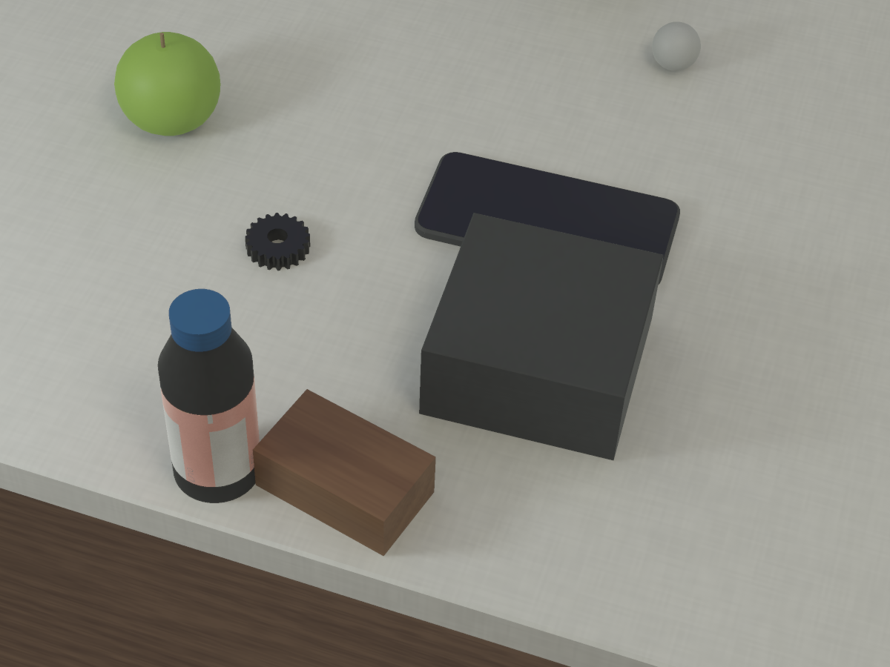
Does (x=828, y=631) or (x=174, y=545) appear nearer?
(x=828, y=631)

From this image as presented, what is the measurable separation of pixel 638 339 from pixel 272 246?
239mm

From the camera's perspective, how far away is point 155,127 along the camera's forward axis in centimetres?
108.9

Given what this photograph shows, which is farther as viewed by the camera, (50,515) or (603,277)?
(50,515)

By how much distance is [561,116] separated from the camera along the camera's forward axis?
44.90 inches

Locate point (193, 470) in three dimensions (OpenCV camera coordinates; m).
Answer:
(-0.132, 0.072, 0.910)

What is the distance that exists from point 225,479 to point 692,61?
454 mm

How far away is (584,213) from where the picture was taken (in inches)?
42.15

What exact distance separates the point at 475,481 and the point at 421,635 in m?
0.97

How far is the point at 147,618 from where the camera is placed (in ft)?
6.20

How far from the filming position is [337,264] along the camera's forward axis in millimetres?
1048

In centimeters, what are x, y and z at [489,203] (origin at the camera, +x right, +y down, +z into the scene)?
(2.7, -8.1, 107.4)

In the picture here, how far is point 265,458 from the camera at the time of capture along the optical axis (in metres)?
0.91

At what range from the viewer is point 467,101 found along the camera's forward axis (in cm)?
114.7

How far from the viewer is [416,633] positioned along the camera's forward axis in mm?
1887

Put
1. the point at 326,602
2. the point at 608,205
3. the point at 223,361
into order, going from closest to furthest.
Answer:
the point at 223,361 < the point at 608,205 < the point at 326,602

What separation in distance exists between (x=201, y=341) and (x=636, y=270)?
0.870 feet

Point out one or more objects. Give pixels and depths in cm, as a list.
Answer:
- phone (541, 204): 107.5 cm
- bottle (208, 399): 86.3 cm
